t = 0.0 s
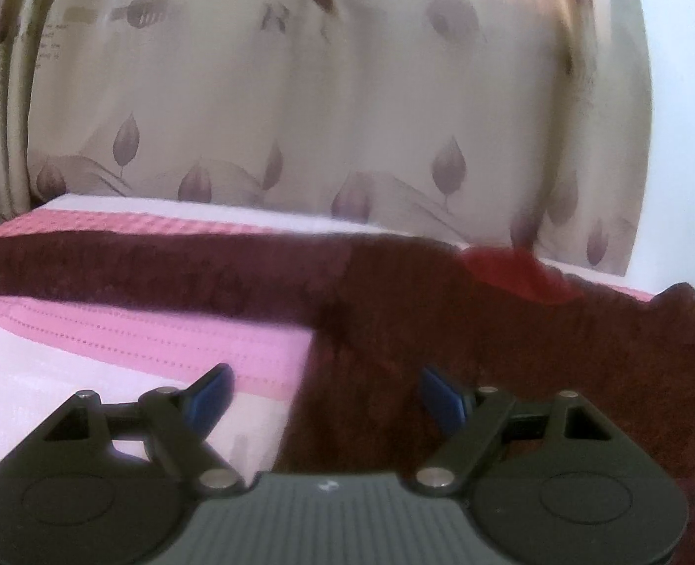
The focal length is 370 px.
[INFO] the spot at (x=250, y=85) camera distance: 441 millimeters
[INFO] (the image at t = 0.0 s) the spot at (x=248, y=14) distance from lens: 393 millimeters
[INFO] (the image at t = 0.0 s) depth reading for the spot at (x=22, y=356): 171 millimeters
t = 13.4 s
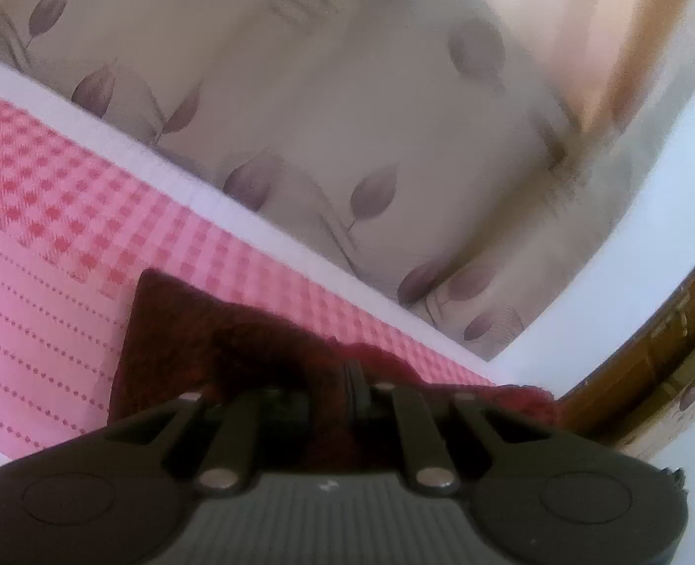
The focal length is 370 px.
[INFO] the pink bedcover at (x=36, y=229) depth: 198 millimeters
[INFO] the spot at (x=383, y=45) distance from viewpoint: 332 millimeters
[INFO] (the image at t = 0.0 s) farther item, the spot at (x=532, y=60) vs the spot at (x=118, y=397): The spot at (x=532, y=60)
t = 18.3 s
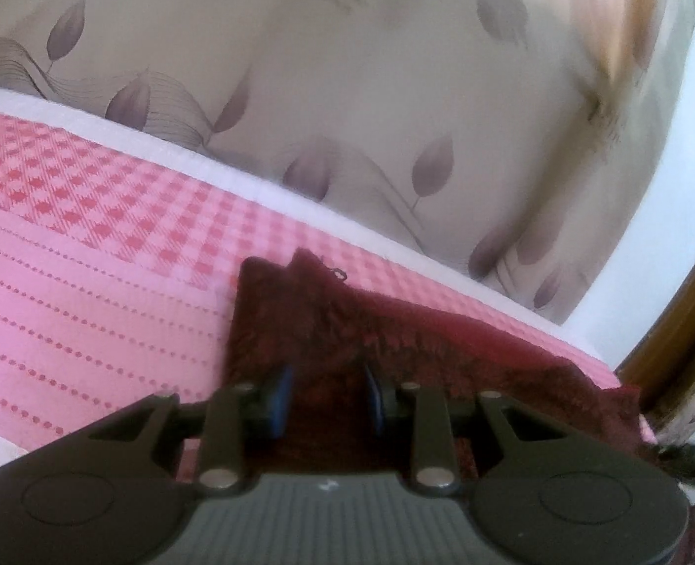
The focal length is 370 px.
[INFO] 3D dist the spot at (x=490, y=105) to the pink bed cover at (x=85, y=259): 438 millimeters
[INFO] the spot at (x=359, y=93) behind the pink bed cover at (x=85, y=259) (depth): 191 millimeters
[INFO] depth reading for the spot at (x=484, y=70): 362 millimeters
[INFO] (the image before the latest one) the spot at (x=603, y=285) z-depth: 602 millimeters
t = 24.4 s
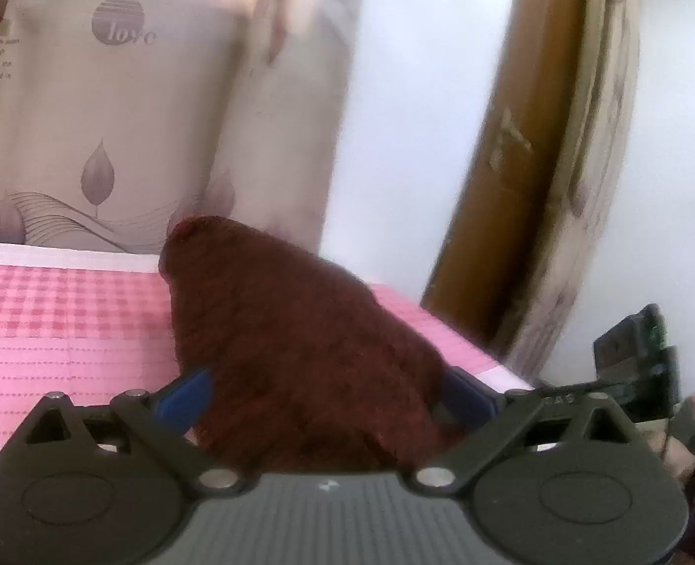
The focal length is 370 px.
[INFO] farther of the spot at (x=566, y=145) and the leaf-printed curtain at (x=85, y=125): The spot at (x=566, y=145)
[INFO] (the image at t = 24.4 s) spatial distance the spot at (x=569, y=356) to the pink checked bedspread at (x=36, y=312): 1810 millimeters
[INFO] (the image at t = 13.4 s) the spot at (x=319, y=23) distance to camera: 310 millimeters
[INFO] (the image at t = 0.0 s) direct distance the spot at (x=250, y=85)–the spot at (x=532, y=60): 402 millimeters
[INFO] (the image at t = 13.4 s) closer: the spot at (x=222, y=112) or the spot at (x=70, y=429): The spot at (x=70, y=429)
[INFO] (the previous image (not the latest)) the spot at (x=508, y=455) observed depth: 63 millimeters
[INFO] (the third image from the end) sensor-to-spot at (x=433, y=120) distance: 393 millimeters
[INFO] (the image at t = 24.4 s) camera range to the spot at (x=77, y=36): 298 millimeters
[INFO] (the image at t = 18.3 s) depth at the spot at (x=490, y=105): 388 millimeters
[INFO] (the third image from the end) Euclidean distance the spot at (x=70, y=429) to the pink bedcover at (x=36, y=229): 156 millimeters
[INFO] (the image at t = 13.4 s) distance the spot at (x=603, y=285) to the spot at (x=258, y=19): 719 millimeters
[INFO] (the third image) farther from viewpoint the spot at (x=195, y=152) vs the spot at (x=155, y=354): The spot at (x=195, y=152)
